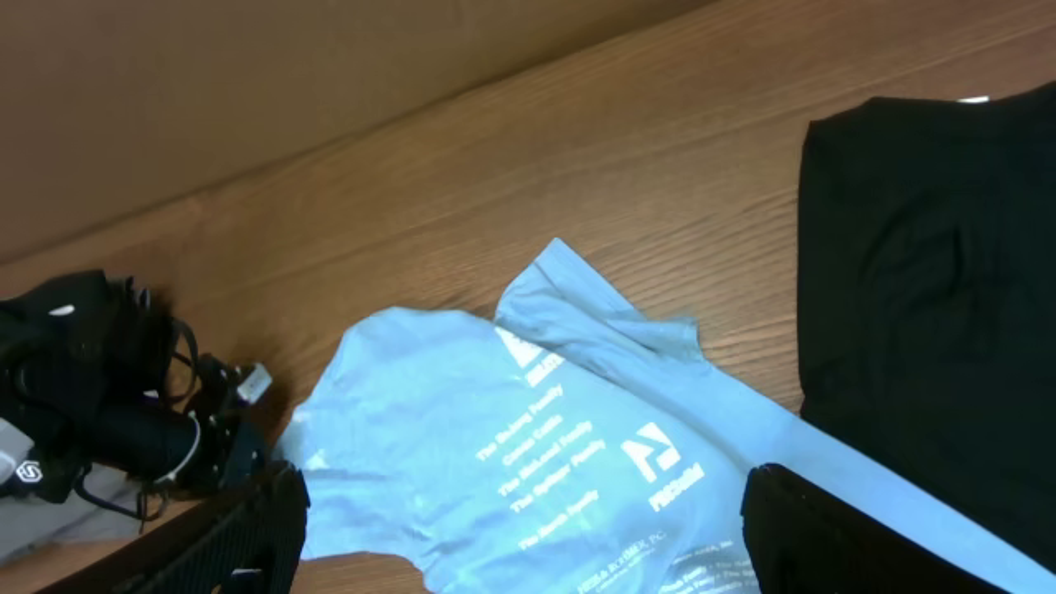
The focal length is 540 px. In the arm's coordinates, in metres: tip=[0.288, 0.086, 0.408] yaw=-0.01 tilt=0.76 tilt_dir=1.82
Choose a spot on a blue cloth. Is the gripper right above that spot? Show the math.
Blue cloth: pixel (512, 461)
Going straight down, the gripper lands at: (630, 466)
Offset right in the image ≈ -0.111 m
Offset up in the image ≈ 0.003 m
Image right, in the arm's axes = (cos(yaw), sin(yaw)) = (cos(-0.01), sin(-0.01)) = (1.000, -0.010)
Image up, in the arm's axes = (-sin(yaw), cos(yaw)) = (0.010, 1.000)
Move = offset right × image right + offset up × image up = -0.111 × (1.000, -0.010) + 0.003 × (0.010, 1.000) = (-0.111, 0.004) m
New position = tip + move = (0.288, 0.086) + (-0.111, 0.004) = (0.177, 0.090) m
Distance to move = √((-0.111)² + 0.004²) = 0.111 m
Lined up (within 0.02 m)? 0.111 ≥ 0.02, so no
